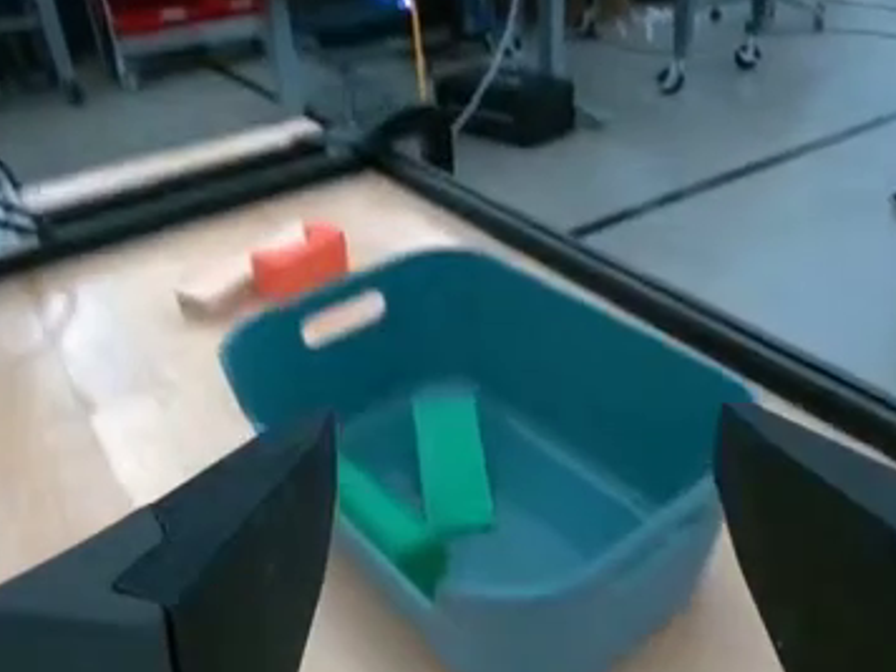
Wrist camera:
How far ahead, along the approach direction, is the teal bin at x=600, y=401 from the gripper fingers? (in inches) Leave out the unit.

8.9

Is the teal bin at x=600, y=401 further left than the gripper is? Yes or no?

No.

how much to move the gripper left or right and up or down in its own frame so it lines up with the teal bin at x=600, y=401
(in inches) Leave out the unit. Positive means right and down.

(2.3, 4.5)

